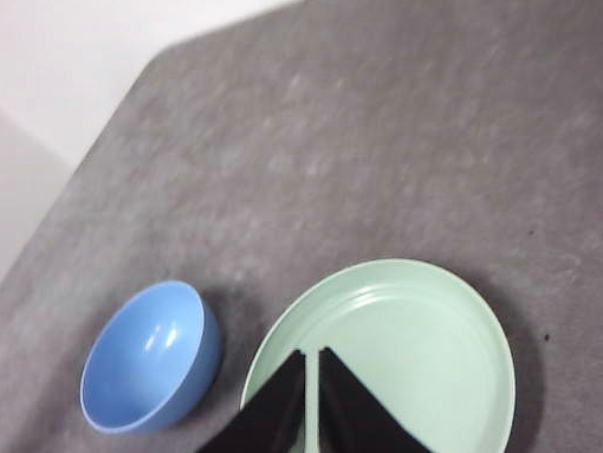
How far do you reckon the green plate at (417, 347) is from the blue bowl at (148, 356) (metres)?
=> 0.265 meters
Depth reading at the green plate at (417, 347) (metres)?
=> 0.376 meters
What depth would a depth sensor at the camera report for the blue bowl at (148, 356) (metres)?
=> 0.506 meters
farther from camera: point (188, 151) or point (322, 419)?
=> point (188, 151)
